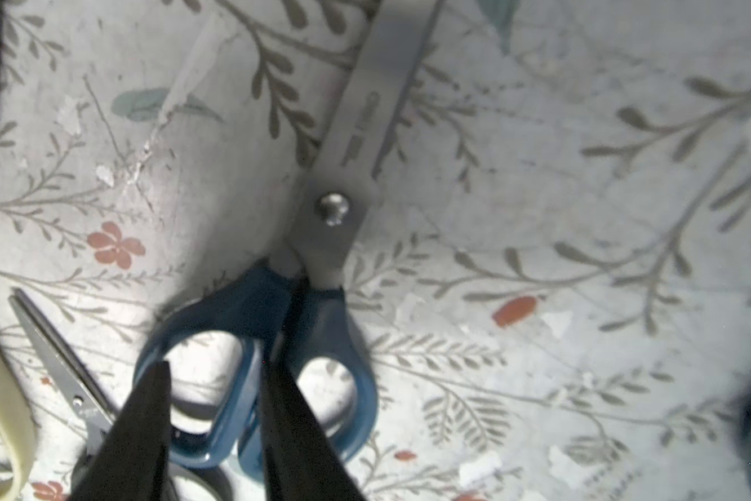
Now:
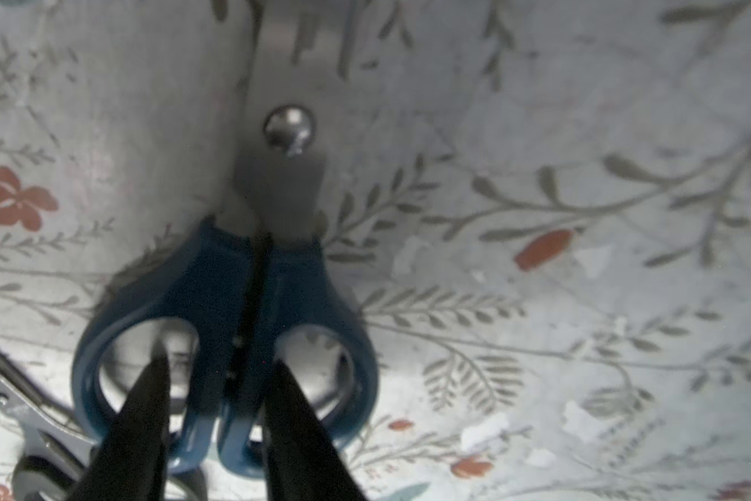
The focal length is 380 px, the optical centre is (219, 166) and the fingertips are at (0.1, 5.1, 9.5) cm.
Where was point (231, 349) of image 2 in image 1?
[264, 365]
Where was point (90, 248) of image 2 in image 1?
[164, 284]
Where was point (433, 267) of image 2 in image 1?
[427, 319]
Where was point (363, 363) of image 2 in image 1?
[365, 386]
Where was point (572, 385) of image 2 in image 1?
[553, 431]
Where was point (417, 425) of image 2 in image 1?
[419, 457]
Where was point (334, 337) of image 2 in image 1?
[348, 368]
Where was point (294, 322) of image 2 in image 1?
[317, 353]
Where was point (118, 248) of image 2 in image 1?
[184, 286]
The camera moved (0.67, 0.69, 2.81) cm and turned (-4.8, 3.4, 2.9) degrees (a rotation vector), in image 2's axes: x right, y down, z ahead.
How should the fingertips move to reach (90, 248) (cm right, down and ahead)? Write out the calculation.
In image 1: (164, 284)
Lens distortion: small
Corrected for the turn = (164, 284) rotated by (4.8, -3.4, -2.9) degrees = (147, 254)
Parallax in x = 147 - 90 = 57 px
Pixels from centre = 147 - 219 = -72 px
Depth = (focal length * move right - pixels from centre * move ahead) / parallax = (380 * 0.67 - (-72) * 2.81) / 57 = (254.6 - (-202.32)) / 57 = 456.92 / 57 = 8.0 cm
Right of the camera = (x - centre x) * depth / focal length = (90 - 219) * 8.0 / 380 = -2.7 cm
Down from the camera = (y - centre y) * depth / focal length = (248 - 166) * 8.0 / 380 = 1.7 cm
Offset = (right, down, depth) - fingertips = (-2.7, 1.7, 8.0) - (0.1, 5.1, 9.5) = (-2.8, -3.4, -1.5) cm
Between the fingers? no
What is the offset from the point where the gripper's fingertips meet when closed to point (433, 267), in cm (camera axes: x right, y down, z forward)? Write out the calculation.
In image 1: (427, 319)
Lens distortion: small
Corrected for the turn = (427, 319) rotated by (4.8, -3.4, -2.9) degrees = (400, 270)
Parallax in x = 400 - 433 = -33 px
Pixels from centre = 400 - 219 = 181 px
Depth = (focal length * move right - pixels from centre * move ahead) / parallax = (380 * 0.67 - 181 * 2.81) / (-33) = (254.6 - 508.61) / (-33) = -254.01 / (-33) = 7.7 cm
Right of the camera ~ 4.4 cm
Down from the camera ~ 1.9 cm
Offset = (right, down, depth) - fingertips = (4.4, 1.9, 7.7) - (0.1, 5.1, 9.5) = (4.3, -3.2, -1.8) cm
Between the fingers? no
